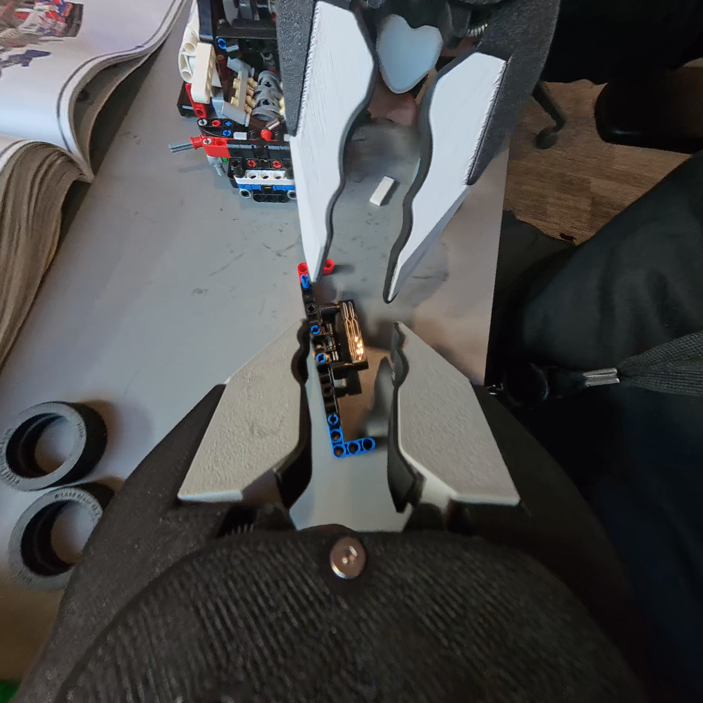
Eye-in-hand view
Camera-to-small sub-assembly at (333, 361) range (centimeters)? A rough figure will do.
16 cm
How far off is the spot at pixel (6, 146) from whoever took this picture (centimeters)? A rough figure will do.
16 cm
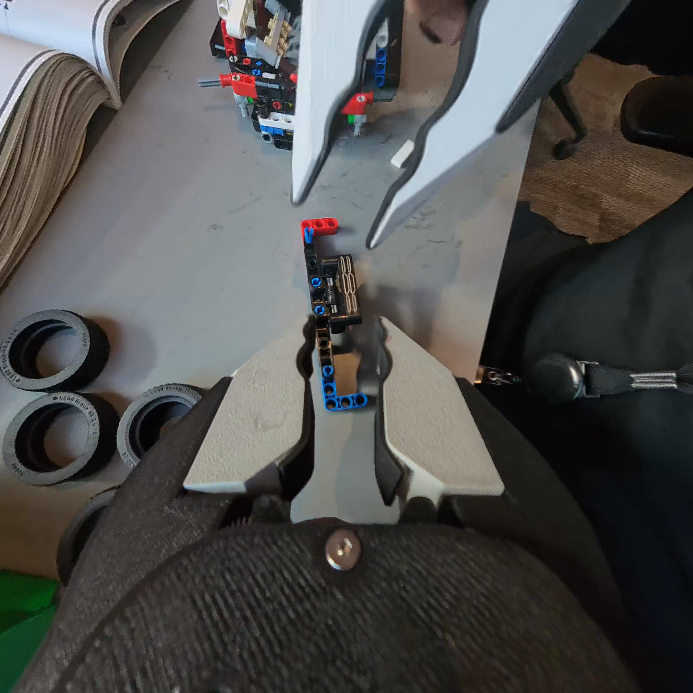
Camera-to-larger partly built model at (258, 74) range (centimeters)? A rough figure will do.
19 cm
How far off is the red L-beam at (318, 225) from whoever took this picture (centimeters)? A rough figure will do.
18 cm
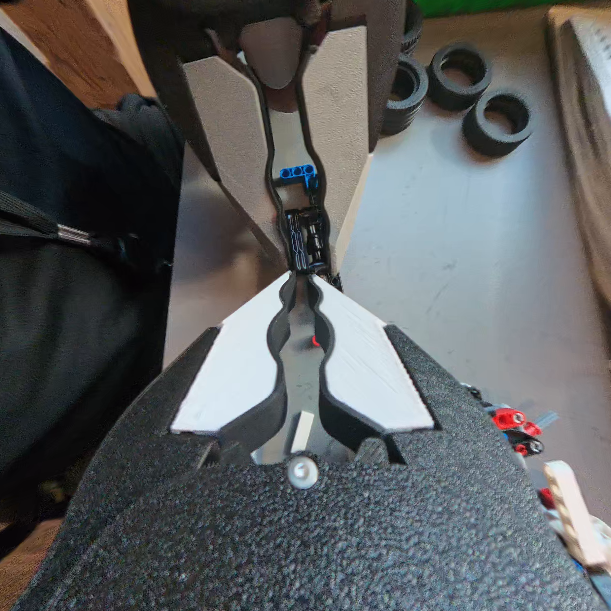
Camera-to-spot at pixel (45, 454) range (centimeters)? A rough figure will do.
19 cm
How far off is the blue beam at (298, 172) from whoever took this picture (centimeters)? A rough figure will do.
18 cm
